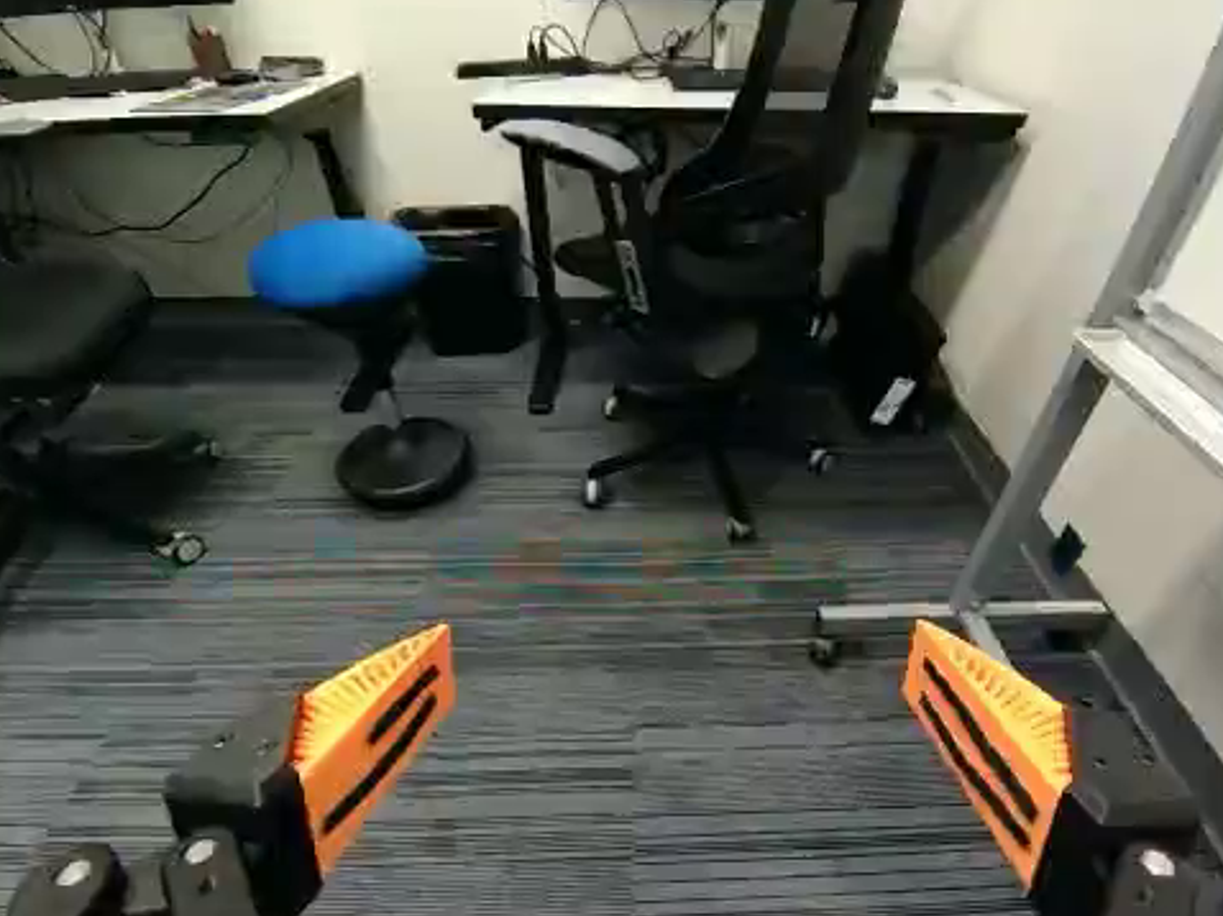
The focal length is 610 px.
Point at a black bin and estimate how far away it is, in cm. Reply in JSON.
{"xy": [469, 298], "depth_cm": 191.8}
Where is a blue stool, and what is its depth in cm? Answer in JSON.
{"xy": [344, 272], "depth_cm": 110.6}
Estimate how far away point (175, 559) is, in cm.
131.2
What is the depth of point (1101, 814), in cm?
10.8
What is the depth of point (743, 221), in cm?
107.9
